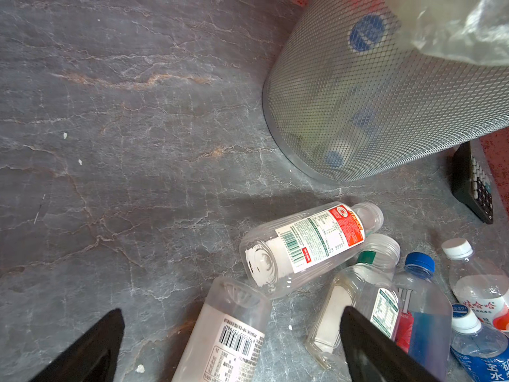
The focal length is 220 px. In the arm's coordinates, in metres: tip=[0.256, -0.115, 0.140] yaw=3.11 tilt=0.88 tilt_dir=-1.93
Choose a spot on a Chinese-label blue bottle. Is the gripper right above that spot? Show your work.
Chinese-label blue bottle: pixel (485, 352)
Spot straight below the gripper: (178, 299)
Gap right in the picture ~ 0.388 m
Gap up in the picture ~ -0.066 m
Picture right, in the arm's axes = (cos(yaw), sin(yaw)) = (cos(3.11), sin(3.11)) = (-1.000, 0.032)
Picture up, in the arm's axes = (-sin(yaw), cos(yaw)) = (-0.032, -1.000)
Move = gap right * picture right + gap up * picture up = 0.388 * (-1.000, 0.032) + (-0.066) * (-0.032, -1.000) = (-0.386, 0.078) m
Goal = tip + move = (0.256, -0.115) + (-0.386, 0.078) = (-0.130, -0.037) m
Distance to move = sqrt((-0.386)**2 + 0.078**2) = 0.394 m
Lined up (within 0.02 m)? 0.394 >= 0.02, so no
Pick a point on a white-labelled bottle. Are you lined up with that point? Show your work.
White-labelled bottle: pixel (222, 352)
Spot straight below the gripper: (178, 299)
Gap right in the picture ~ 0.025 m
Gap up in the picture ~ -0.030 m
Picture right, in the arm's axes = (cos(yaw), sin(yaw)) = (cos(3.11), sin(3.11)) = (-1.000, 0.032)
Picture up, in the arm's axes = (-sin(yaw), cos(yaw)) = (-0.032, -1.000)
Move = gap right * picture right + gap up * picture up = 0.025 * (-1.000, 0.032) + (-0.030) * (-0.032, -1.000) = (-0.024, 0.031) m
Goal = tip + move = (0.256, -0.115) + (-0.024, 0.031) = (0.232, -0.084) m
Distance to move = sqrt((-0.024)**2 + 0.031**2) = 0.039 m
Lined up (within 0.02 m)? 0.039 >= 0.02, so no
